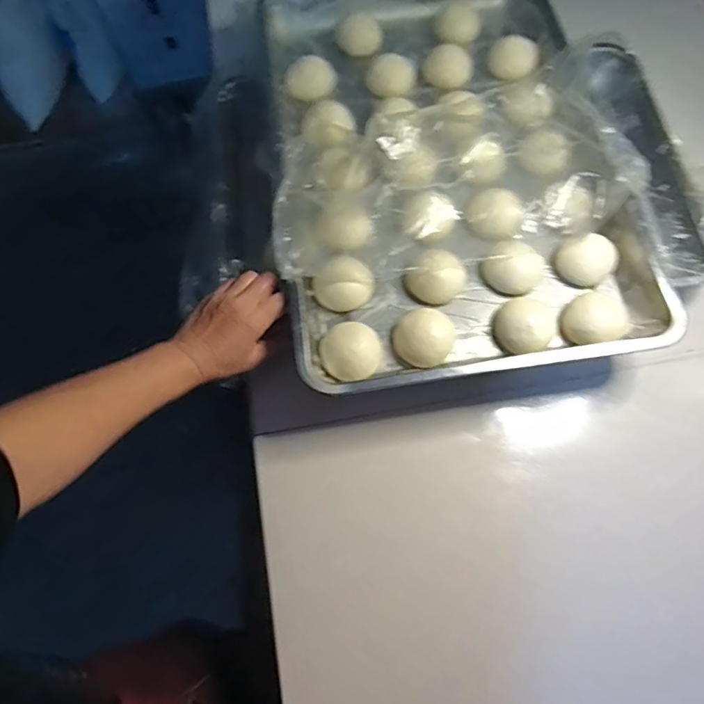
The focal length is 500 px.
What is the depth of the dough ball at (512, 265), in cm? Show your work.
Endpoints: (479, 268), (545, 268)
Physical size ≈ 7.3 cm
Apparent size = 545 − 479 = 66 px
Depth = focal length × physical size ÷ apparent size = 500 × 7.3 ÷ 66 = 55.3 cm
